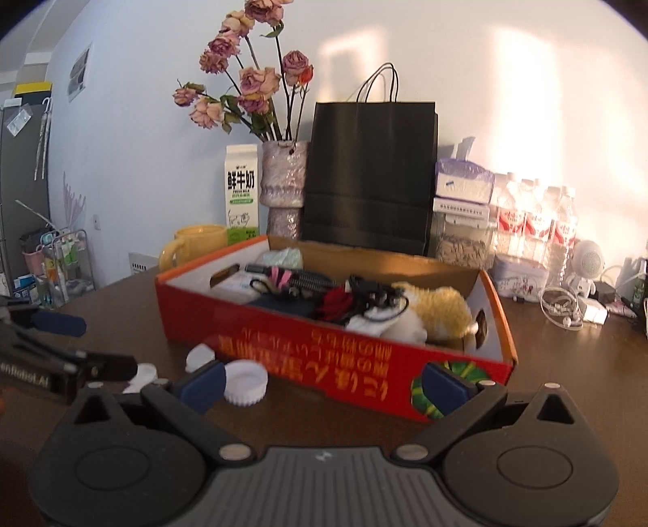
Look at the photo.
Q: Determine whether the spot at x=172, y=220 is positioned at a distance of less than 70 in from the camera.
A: yes
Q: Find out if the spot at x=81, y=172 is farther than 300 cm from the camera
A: no
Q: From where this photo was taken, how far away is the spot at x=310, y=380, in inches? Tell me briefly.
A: The camera sees the spot at x=310, y=380 at a depth of 9.2 in.
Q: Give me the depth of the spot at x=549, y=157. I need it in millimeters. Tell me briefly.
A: The camera sees the spot at x=549, y=157 at a depth of 449 mm.
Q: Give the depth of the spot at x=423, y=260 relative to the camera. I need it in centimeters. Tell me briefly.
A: Relative to the camera, the spot at x=423, y=260 sits at a depth of 38.4 cm.
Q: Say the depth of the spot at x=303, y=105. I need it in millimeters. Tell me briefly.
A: In camera coordinates, the spot at x=303, y=105 has a depth of 629 mm.
